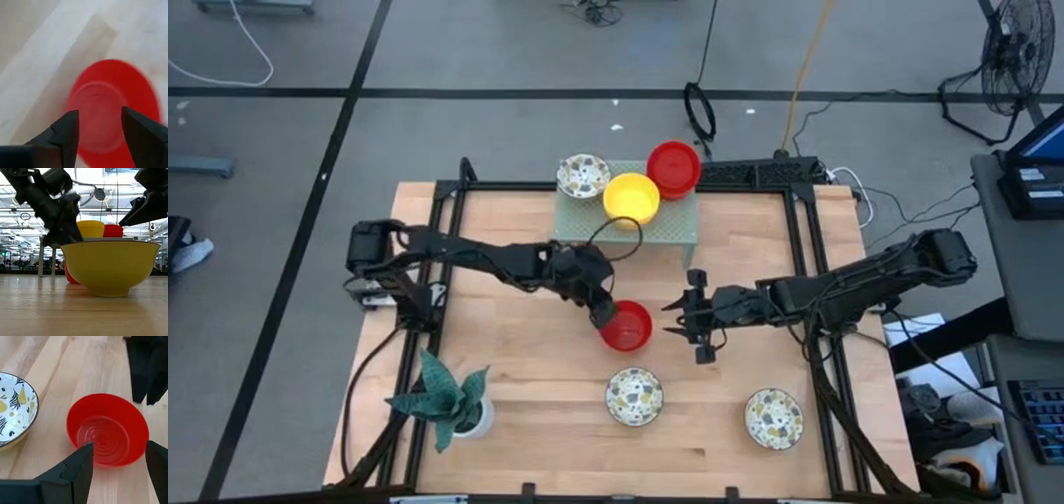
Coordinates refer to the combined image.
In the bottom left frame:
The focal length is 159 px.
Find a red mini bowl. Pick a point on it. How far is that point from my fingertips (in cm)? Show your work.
Where the fingertips would meet: at (118, 447), depth ≈ 10.9 cm
Red mini bowl: at (107, 435), depth ≈ 25.9 cm
Ahead = object depth − fingertip depth = 25.9 − 10.9 = 15.0 cm
Right of the fingertips ≈ -0.3 cm
Down from the fingertips ≈ 0.5 cm
Distance = √(ahead² + right² + down²) = √(15.0² + (-0.3)² + 0.5²) = 15.0 cm
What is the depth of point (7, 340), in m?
0.341
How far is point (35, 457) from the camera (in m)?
0.217
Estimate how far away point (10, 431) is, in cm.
21.6
